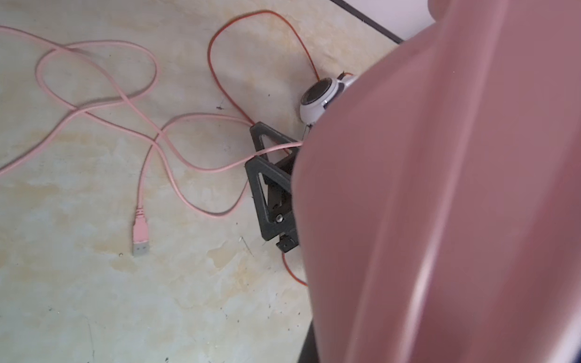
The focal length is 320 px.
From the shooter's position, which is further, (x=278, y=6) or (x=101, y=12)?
(x=278, y=6)

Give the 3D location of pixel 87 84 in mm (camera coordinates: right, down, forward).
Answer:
(-224, -104, 385)

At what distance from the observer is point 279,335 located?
20.36 inches

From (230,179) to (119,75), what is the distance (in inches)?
7.23

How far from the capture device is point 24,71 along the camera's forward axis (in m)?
0.35

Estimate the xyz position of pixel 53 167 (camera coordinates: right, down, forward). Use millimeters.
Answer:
(-235, -17, 367)

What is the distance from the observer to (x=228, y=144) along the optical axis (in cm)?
48.6

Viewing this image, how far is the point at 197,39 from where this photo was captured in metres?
0.47

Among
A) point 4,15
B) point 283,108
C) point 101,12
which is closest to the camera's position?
point 4,15

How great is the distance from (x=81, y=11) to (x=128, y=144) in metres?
0.15

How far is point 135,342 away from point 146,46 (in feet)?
1.06

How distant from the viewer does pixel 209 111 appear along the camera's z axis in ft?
1.55

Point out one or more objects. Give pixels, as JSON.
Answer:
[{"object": "pink cable", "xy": [47, 66]}]

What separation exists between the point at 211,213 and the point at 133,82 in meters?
0.18

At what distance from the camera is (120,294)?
398 millimetres

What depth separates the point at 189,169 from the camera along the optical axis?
44.9 cm

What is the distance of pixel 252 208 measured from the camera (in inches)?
19.76
